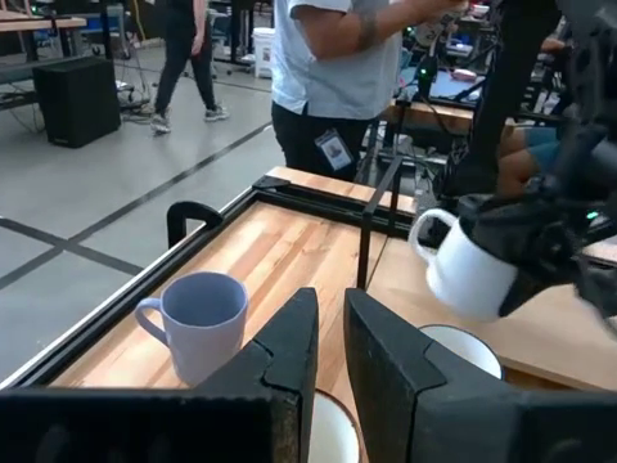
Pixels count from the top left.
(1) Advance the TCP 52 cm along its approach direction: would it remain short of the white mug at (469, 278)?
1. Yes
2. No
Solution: 2.
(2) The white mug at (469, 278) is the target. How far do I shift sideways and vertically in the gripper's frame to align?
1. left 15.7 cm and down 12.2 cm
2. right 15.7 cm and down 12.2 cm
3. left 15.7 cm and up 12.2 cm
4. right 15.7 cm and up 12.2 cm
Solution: 2.
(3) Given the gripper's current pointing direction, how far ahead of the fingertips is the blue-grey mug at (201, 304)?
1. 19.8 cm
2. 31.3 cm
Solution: 2.
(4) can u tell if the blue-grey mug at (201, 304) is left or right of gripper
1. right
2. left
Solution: 2.
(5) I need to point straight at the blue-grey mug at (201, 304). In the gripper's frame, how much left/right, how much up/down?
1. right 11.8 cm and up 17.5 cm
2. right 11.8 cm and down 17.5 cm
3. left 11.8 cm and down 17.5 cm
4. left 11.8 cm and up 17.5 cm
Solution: 3.
